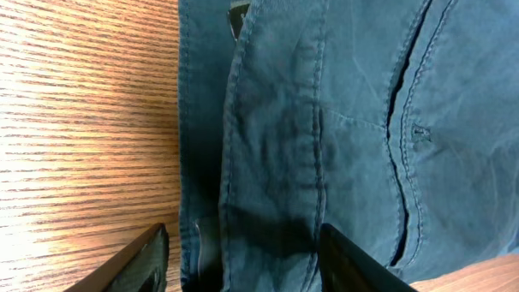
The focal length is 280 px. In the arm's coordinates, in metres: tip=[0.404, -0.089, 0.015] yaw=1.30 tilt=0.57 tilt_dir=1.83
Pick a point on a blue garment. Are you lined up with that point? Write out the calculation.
Blue garment: pixel (350, 111)
Where the gripper would land: (229, 223)
Gap right in the image ~ 0.067 m
Gap up in the image ~ 0.039 m
Image right, in the arm's axes = (cos(yaw), sin(yaw)) = (cos(1.30), sin(1.30)) = (0.267, 0.964)
Image up, in the arm's axes = (-sin(yaw), cos(yaw)) = (-0.964, 0.267)
Move = gap right * image right + gap up * image up = 0.067 * (0.267, 0.964) + 0.039 * (-0.964, 0.267) = (-0.020, 0.075) m
Target = tip + move = (0.404, -0.089) + (-0.020, 0.075) = (0.384, -0.014) m
Length of the move = sqrt((-0.020)**2 + 0.075**2) = 0.078 m
Lined up (within 0.02 m)? 0.078 >= 0.02, so no
